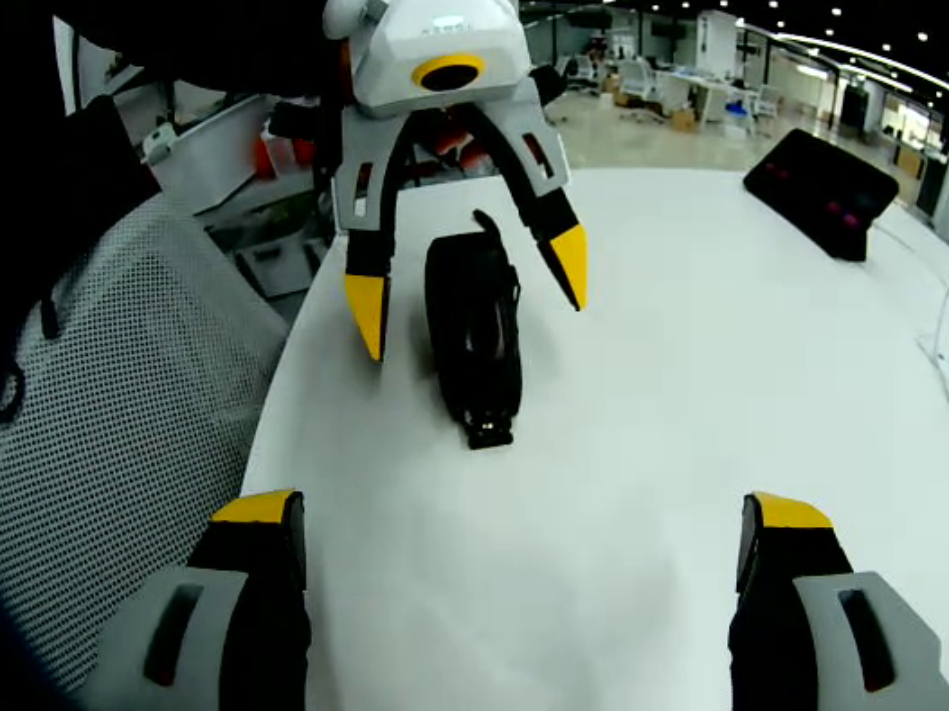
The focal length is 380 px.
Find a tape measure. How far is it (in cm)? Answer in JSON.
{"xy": [478, 328], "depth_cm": 18.6}
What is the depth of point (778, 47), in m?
3.47
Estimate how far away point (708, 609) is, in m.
0.12
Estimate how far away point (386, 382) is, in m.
0.23
